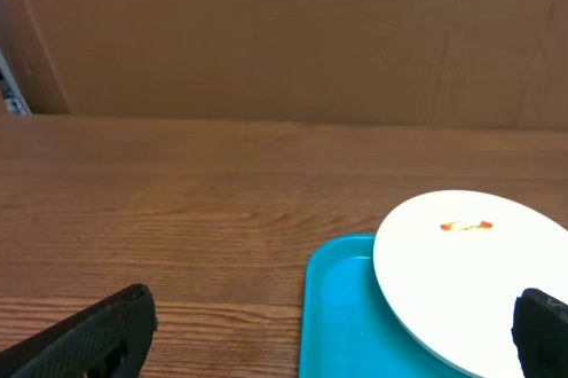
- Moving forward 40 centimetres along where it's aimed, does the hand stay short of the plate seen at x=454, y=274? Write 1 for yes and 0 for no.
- 0
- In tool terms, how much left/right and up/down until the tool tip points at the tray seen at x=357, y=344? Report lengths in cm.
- You'd go 1.7 centimetres right and 15.6 centimetres down.
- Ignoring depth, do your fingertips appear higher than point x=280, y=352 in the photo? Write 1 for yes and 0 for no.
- 1.
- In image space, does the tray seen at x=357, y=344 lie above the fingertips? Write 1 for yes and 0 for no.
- 0.
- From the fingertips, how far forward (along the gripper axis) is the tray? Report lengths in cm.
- Around 11.4 centimetres forward.
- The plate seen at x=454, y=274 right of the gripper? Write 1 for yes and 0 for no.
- 1
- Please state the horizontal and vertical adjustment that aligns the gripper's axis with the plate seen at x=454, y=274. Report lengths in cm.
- Go 10.3 centimetres right and 14.7 centimetres down.
